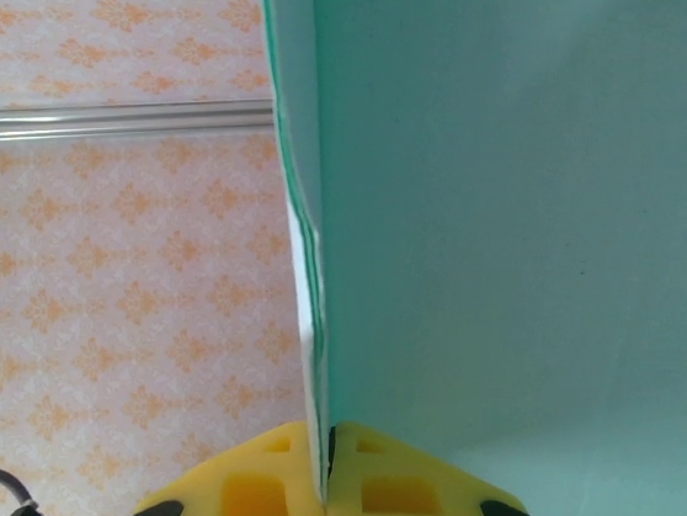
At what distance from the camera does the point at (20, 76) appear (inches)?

22.2 inches

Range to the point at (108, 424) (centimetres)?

63.1 centimetres

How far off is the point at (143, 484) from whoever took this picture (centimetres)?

62.8 centimetres

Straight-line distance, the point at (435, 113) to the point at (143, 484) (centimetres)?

69.6 centimetres

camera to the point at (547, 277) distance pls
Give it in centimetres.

9.2 centimetres

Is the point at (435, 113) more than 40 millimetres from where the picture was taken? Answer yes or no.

Yes

